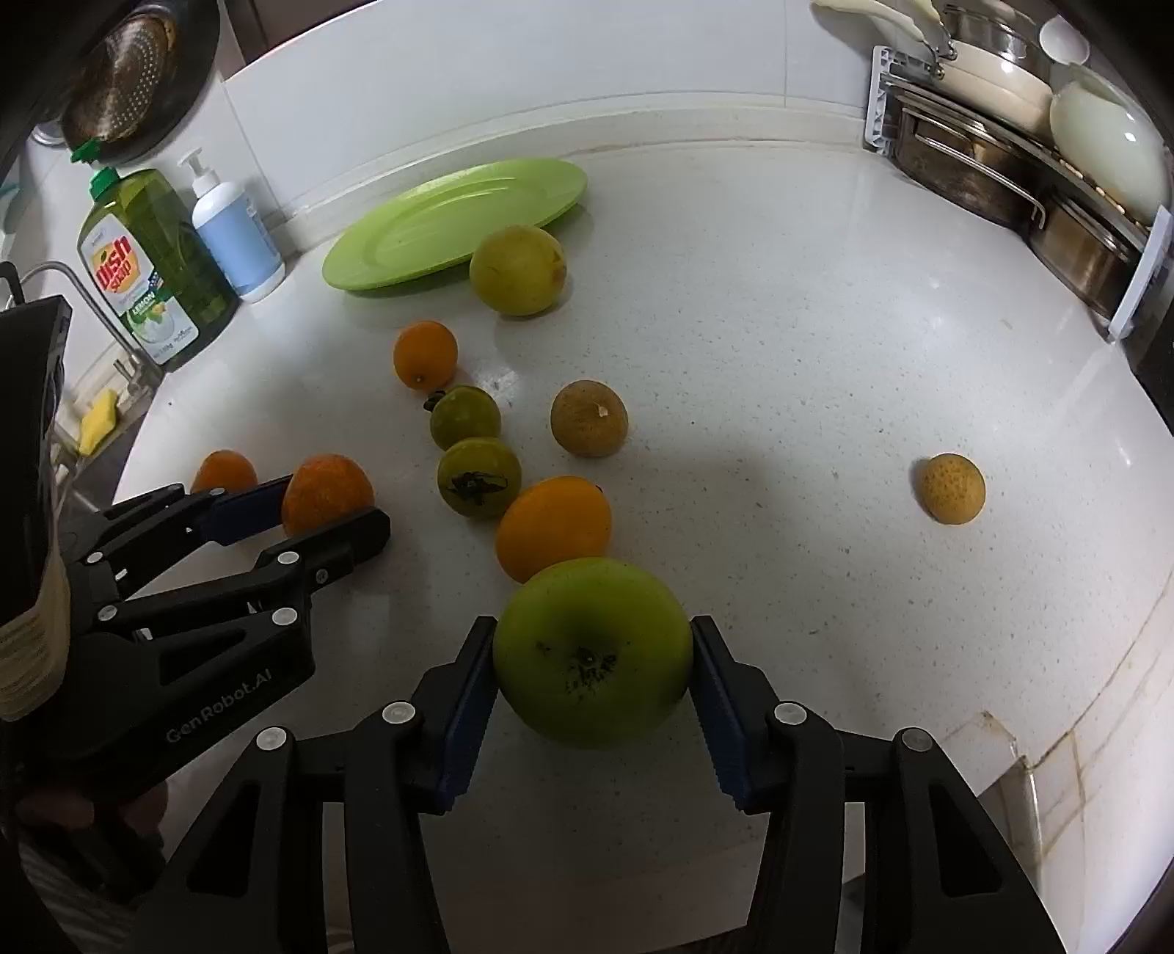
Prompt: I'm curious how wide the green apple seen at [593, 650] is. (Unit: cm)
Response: I'd put it at 4.7 cm.

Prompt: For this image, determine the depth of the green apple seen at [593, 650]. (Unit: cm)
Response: The camera is 9.5 cm from the green apple seen at [593, 650].

